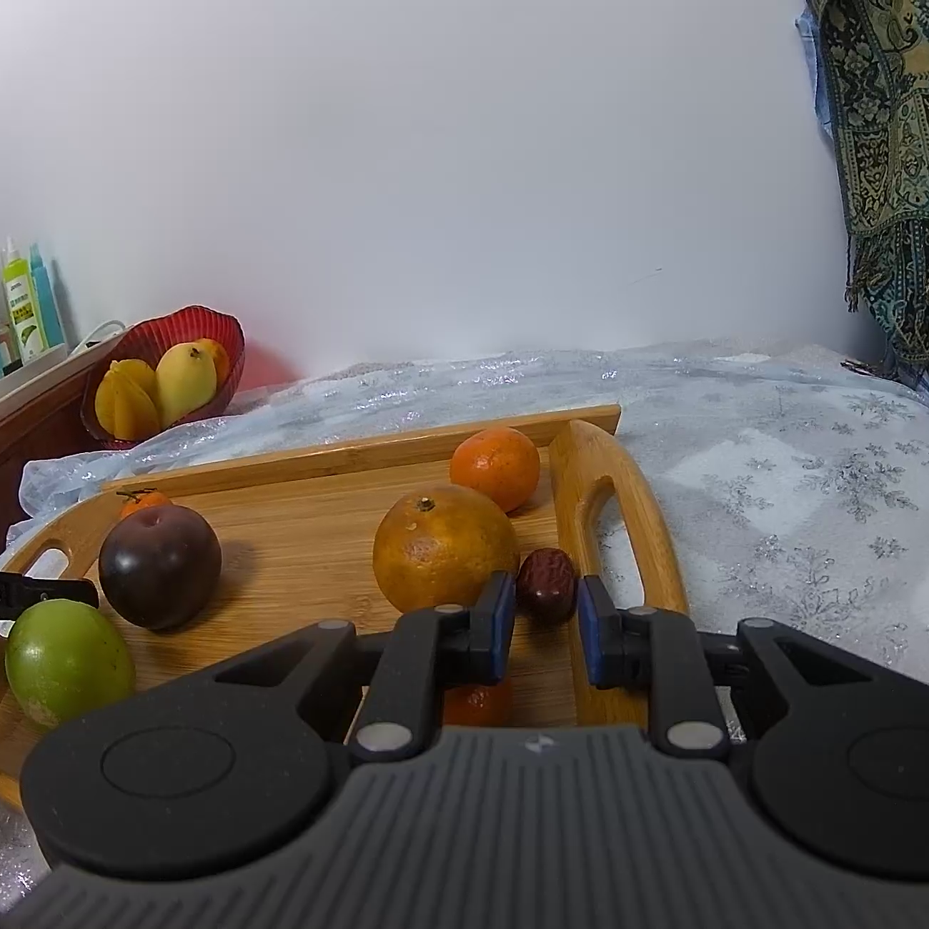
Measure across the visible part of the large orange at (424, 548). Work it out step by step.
True size ~ 5.0 cm
Edges: (372, 554), (515, 538)
Size in pixels = sqrt((515 - 372)**2 + (554 - 538)**2) = 144 px
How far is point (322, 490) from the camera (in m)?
0.287
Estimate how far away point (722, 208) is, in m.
0.517
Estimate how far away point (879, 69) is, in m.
0.375
